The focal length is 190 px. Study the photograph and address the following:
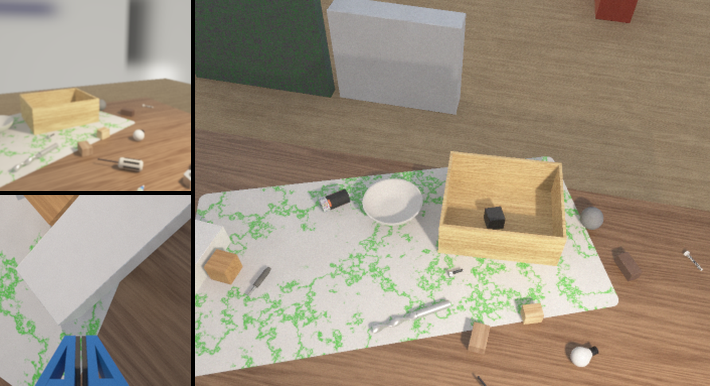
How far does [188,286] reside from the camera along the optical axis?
0.139 meters

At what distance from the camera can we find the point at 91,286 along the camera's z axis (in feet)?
0.366

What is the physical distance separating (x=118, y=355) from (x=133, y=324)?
0.028m

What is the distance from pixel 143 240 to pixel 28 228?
0.116m

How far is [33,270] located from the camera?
122 millimetres

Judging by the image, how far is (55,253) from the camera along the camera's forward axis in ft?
0.386

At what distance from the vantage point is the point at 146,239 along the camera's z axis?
0.103m

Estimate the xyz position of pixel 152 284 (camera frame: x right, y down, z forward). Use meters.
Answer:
(0.042, -0.005, 0.145)

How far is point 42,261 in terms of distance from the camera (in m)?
0.120

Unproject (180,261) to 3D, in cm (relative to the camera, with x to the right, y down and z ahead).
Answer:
(6.0, -2.1, 14.0)

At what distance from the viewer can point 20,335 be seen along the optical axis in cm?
17.6

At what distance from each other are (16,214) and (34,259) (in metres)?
0.084

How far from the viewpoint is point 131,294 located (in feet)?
0.488

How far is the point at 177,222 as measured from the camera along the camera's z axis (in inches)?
4.53

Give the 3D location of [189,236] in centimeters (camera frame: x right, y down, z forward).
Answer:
(6.5, -3.8, 13.8)
